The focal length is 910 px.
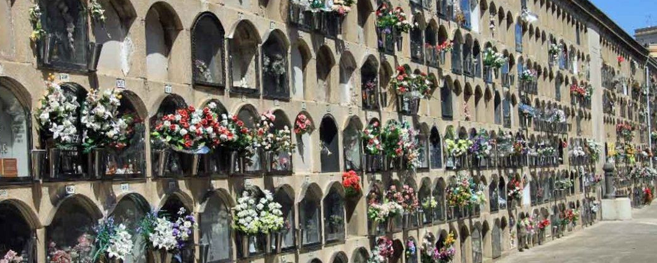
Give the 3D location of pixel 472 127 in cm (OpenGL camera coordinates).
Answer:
(357, 11, -2264)

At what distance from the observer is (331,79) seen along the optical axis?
15525 mm

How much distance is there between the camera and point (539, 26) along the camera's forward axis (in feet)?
97.2

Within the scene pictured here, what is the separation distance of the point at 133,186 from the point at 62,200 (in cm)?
123

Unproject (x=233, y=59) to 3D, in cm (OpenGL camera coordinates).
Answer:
(-133, 101, -1286)

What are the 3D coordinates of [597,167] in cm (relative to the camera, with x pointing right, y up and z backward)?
(1089, -146, -3721)

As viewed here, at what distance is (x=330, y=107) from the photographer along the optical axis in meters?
15.3

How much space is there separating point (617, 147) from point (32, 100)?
36.7 metres

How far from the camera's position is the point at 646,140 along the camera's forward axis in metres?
51.7

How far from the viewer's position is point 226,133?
37.3 ft

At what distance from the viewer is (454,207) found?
2079 centimetres

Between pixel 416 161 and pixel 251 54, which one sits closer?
pixel 251 54

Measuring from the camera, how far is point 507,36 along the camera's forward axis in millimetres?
26149

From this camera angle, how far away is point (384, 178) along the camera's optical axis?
17.3 m

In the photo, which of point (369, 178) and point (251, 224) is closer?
point (251, 224)

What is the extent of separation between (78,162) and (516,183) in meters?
17.4

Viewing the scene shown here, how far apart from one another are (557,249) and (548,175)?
12.6 feet

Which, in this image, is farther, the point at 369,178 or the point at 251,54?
the point at 369,178

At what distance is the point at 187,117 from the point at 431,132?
390 inches

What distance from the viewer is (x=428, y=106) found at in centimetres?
1984

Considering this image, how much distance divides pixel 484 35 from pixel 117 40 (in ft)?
49.2

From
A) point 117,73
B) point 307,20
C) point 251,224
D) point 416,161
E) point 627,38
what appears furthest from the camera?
point 627,38

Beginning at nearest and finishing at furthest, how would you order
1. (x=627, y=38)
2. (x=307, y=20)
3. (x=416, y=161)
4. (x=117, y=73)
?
1. (x=117, y=73)
2. (x=307, y=20)
3. (x=416, y=161)
4. (x=627, y=38)
